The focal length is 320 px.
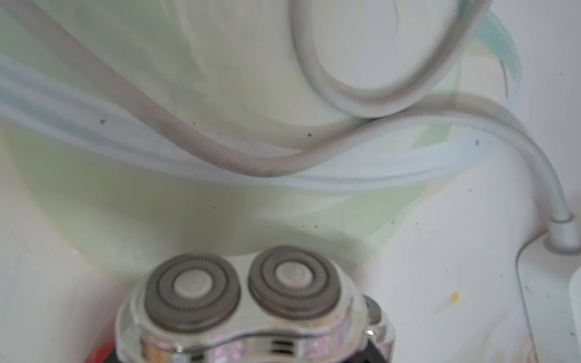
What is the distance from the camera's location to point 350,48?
14.3cm

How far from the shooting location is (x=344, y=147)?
14.8 cm

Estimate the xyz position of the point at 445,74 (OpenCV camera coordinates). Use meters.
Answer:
(0.071, -0.047, 0.160)

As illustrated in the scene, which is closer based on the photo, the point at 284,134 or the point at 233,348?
the point at 233,348

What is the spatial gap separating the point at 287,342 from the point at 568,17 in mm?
218

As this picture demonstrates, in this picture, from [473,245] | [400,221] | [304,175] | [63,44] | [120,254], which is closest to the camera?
[63,44]

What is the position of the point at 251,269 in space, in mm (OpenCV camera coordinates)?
(-10, 19, 74)

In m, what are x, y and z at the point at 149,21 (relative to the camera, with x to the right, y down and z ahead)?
(-0.053, -0.056, 0.110)

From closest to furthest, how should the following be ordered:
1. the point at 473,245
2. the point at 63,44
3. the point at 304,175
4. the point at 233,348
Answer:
the point at 233,348 < the point at 63,44 < the point at 304,175 < the point at 473,245

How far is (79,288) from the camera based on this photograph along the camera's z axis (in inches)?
4.63

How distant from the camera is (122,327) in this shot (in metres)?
0.063

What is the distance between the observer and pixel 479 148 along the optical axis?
0.180 metres

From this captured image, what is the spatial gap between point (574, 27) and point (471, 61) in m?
0.068

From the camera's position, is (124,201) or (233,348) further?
(124,201)

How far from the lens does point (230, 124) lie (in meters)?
0.128

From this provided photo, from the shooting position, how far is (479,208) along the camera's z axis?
187 mm

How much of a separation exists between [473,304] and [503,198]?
0.058 m

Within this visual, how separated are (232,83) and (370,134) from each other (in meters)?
0.067

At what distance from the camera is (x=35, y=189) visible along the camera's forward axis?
106mm

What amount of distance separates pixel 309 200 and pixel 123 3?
10.5 cm

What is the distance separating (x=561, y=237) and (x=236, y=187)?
0.175m

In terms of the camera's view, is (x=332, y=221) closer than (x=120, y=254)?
No

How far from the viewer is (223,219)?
0.134 meters
